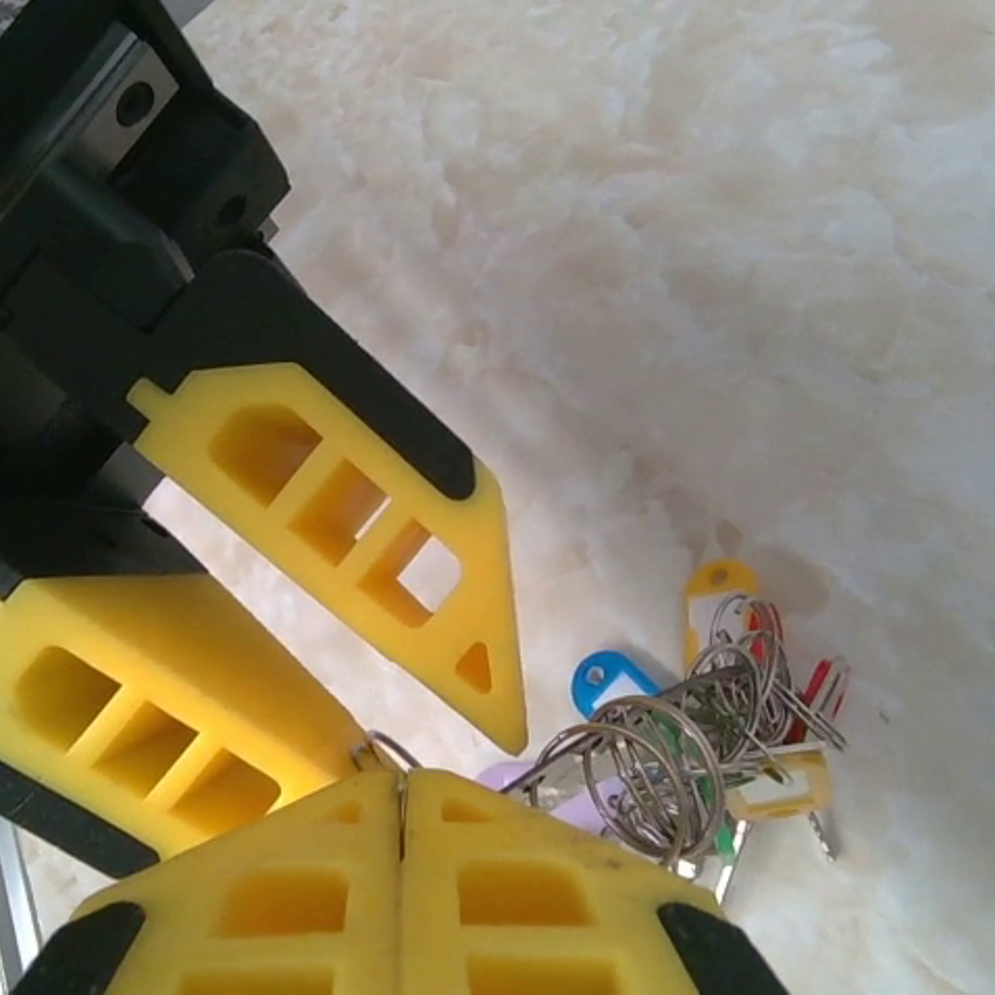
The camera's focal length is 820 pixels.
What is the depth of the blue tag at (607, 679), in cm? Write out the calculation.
Physical span ~ 2.2 cm
Edges: (572, 693), (640, 667)
Span in pixels = sqrt((640 - 572)**2 + (693 - 667)**2) = 73 px
Distance = focal length * physical span / span in pixels = 820 * 2.2 / 73 = 24.7 cm
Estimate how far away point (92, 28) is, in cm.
9.5
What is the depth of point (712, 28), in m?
0.35
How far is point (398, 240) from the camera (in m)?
0.37
